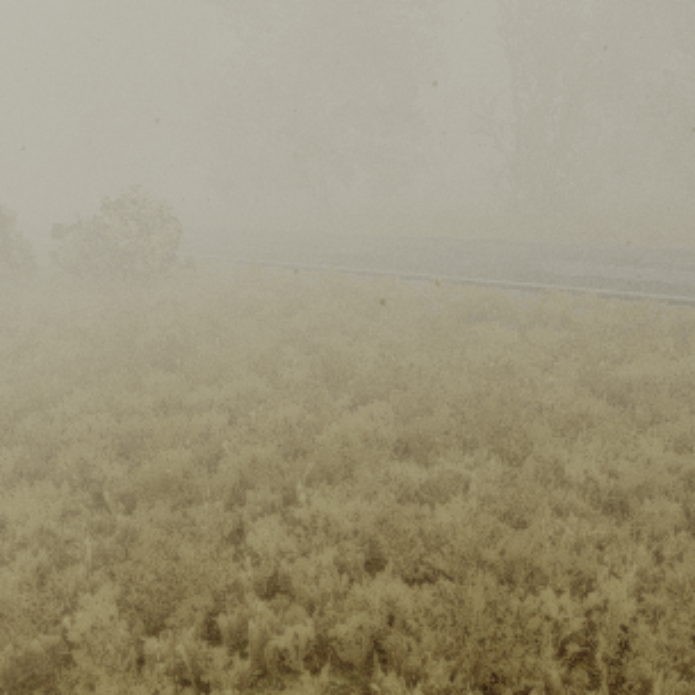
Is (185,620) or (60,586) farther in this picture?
(60,586)

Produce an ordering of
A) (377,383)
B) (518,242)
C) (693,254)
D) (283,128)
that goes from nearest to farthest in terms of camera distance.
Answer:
1. (377,383)
2. (693,254)
3. (518,242)
4. (283,128)

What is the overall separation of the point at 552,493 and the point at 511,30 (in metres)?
26.5

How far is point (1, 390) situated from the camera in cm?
1054

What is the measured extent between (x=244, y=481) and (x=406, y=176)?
1299 inches

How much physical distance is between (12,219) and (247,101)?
68.3ft

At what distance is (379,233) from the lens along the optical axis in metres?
31.1

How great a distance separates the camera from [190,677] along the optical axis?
17.1 ft

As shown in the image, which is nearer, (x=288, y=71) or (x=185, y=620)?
(x=185, y=620)

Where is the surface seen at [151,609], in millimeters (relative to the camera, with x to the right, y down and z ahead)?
(-1659, 2200, 6075)

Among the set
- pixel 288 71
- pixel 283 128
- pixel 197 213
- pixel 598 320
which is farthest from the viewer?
pixel 197 213

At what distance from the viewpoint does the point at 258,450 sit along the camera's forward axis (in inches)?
301

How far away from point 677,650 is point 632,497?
85.2 inches

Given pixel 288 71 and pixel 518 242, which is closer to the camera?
pixel 518 242

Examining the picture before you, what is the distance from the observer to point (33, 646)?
534 centimetres

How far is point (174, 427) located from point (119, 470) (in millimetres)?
929

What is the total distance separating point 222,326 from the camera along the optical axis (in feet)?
46.6

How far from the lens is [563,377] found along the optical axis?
35.4 ft

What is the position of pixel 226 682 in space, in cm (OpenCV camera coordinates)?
(-85, 234, 507)

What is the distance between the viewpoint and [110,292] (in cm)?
1830

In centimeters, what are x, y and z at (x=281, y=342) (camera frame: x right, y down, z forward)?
(-126, -9, 1354)

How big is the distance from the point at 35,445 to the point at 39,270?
15.8 metres

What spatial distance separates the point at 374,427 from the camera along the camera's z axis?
8898 millimetres
